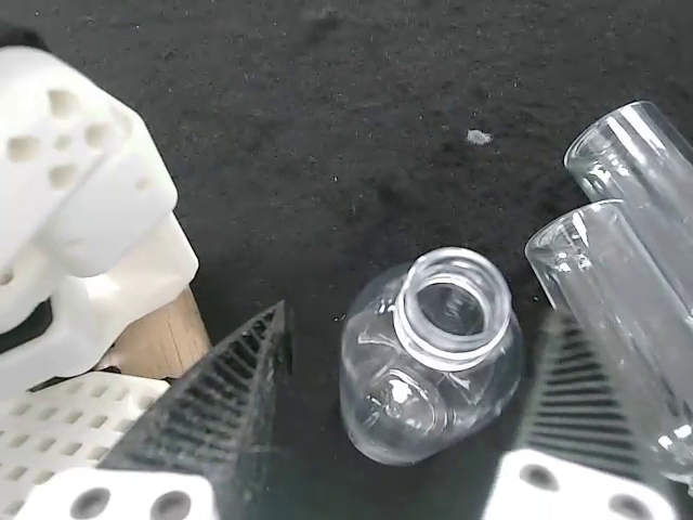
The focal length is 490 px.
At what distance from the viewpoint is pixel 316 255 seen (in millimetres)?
216

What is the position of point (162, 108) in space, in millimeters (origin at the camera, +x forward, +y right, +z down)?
(253, -91, -75)

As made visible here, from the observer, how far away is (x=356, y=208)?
0.23 meters

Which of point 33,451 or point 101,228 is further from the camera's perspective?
point 33,451

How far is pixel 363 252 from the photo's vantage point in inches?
8.54

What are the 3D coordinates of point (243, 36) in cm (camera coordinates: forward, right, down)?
(28.0, -5.5, -12.4)

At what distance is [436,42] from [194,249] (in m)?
0.18

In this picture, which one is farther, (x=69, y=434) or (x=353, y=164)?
(x=353, y=164)

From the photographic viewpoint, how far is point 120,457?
8.3 centimetres

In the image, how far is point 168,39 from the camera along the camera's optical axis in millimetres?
277

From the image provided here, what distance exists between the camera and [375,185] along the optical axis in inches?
9.21

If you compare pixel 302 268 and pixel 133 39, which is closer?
pixel 302 268

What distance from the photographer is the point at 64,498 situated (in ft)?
0.24

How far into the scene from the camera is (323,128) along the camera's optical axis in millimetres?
250

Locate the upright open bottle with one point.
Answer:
(433, 369)

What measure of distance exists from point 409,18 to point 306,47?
0.07m

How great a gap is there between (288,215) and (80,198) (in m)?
0.13

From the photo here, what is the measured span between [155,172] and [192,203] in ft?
0.37
